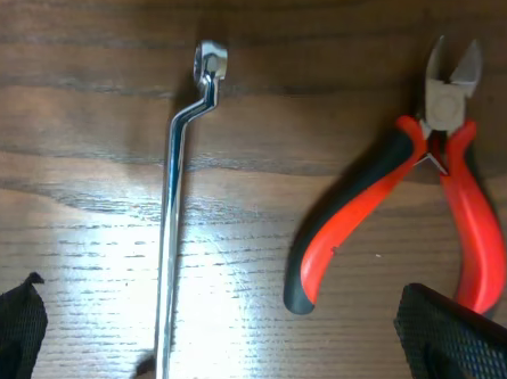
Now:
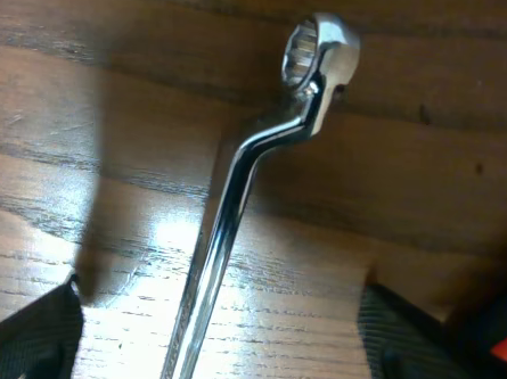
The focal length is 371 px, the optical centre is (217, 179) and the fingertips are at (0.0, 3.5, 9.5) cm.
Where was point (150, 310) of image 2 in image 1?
[143, 251]
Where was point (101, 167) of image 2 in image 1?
[98, 154]
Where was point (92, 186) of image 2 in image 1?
[94, 167]
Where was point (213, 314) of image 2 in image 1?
[186, 247]
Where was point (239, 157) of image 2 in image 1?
[173, 127]
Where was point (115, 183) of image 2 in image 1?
[108, 163]
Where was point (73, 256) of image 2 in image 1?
[85, 220]
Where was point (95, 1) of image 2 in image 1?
[80, 53]
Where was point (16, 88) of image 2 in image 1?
[38, 112]
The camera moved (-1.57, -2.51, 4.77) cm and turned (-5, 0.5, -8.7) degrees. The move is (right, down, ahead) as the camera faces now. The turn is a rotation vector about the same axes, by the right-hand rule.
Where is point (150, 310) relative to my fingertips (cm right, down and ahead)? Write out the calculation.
In image 1: (143, 251)
Lens distortion: small
Without the rotation = (143, 251) rotated by (5, -0.5, 8.7) degrees = (133, 206)
Shift in y = 206 − 310 = -104 px
Pixels from centre = 206 − 179 = 27 px
Depth = (focal length × move down − pixels from centre × move ahead) ÷ shift = (371 × (-2.51) − 27 × 4.77) ÷ (-104) = (-931.21 − 128.79) ÷ (-104) = -1060 ÷ (-104) = 10.2 cm
Right of the camera = (x − centre x) × depth ÷ focal length = (150 − 217) × 10.2 ÷ 371 = -1.8 cm
Down from the camera = (y − centre y) × depth ÷ focal length = (310 − 179) × 10.2 ÷ 371 = 3.6 cm
Offset = (right, down, depth) − fingertips = (-1.8, 3.6, 10.2) − (0.0, 3.5, 9.5) = (-1.8, 0.1, 0.7) cm
Between the fingers? maybe
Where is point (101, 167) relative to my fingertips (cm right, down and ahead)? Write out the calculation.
In image 1: (98, 154)
Lens distortion: small
Without the rotation = (98, 154) rotated by (5, -0.5, 8.7) degrees = (101, 103)
Shift in y = 103 − 167 = -64 px
Pixels from centre = 103 − 179 = -76 px
Depth = (focal length × move down − pixels from centre × move ahead) ÷ shift = (371 × (-2.51) − (-76) × 4.77) ÷ (-64) = (-931.21 − (-362.52)) ÷ (-64) = -568.69 ÷ (-64) = 8.9 cm
Right of the camera = (x − centre x) × depth ÷ focal length = (101 − 217) × 8.9 ÷ 371 = -2.8 cm
Down from the camera = (y − centre y) × depth ÷ focal length = (167 − 179) × 8.9 ÷ 371 = -0.3 cm
Offset = (right, down, depth) − fingertips = (-2.8, -0.3, 8.9) − (0.0, 3.5, 9.5) = (-2.8, -3.8, -0.6) cm
Between the fingers? no
